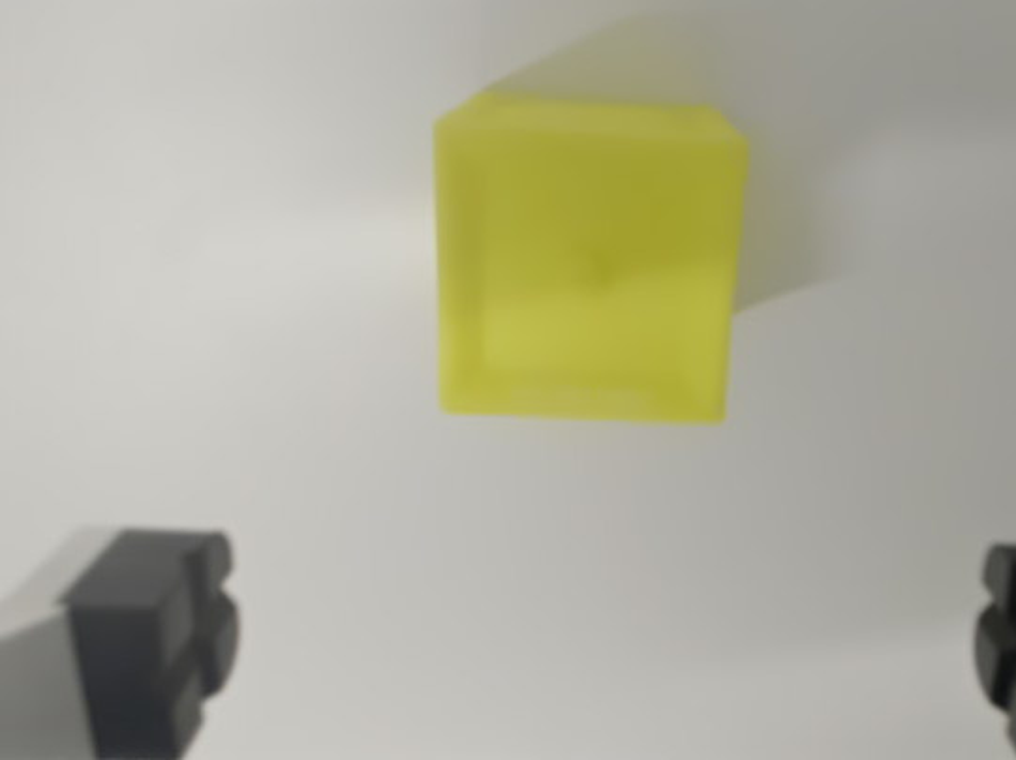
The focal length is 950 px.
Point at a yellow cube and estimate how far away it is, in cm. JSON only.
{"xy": [590, 216], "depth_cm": 16.3}
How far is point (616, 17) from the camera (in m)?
0.202
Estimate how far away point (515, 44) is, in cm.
20.3
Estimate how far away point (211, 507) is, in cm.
23.9
